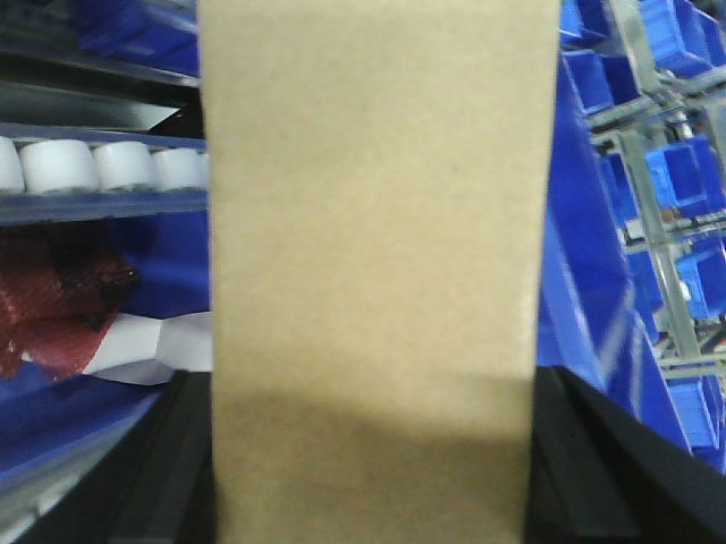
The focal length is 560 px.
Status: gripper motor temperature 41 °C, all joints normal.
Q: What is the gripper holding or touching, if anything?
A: A plain tan, cardboard-like box
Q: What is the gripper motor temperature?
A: 41 °C
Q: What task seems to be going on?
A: A tan box seems to be being picked from or placed into a blue bin.
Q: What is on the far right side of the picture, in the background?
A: Metal racks holding blue bins
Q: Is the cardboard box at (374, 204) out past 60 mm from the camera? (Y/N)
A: Y.
